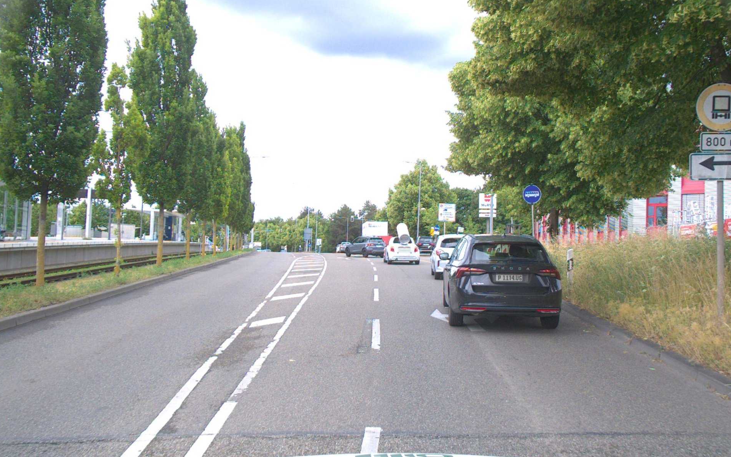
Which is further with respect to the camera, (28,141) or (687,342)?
(28,141)

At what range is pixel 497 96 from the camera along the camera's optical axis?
1129 centimetres

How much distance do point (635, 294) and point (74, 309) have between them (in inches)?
398

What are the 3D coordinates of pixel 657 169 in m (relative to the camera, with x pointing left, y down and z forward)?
(-5.17, -1.00, 10.91)

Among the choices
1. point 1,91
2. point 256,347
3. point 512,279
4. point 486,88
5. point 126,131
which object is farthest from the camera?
point 126,131

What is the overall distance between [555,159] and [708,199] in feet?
74.5

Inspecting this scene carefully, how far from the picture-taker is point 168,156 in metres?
23.9

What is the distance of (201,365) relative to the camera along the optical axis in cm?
704

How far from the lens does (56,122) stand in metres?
13.2

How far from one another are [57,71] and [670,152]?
501 inches

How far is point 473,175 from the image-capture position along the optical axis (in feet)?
86.7

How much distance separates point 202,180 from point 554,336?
78.0 ft

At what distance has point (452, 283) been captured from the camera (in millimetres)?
10005

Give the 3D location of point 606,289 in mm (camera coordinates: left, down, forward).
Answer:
(-4541, 1088, 11615)

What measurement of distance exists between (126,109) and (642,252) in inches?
624

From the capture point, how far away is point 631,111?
36.8ft

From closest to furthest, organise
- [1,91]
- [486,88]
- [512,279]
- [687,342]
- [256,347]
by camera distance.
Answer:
[687,342] < [256,347] < [512,279] < [486,88] < [1,91]

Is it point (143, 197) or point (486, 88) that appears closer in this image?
point (486, 88)

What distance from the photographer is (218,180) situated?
35.6m

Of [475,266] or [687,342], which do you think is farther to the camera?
[475,266]

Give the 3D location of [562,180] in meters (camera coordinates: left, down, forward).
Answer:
(-6.46, -1.49, 20.27)

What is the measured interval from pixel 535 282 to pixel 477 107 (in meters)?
14.2

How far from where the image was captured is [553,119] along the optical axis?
68.6ft
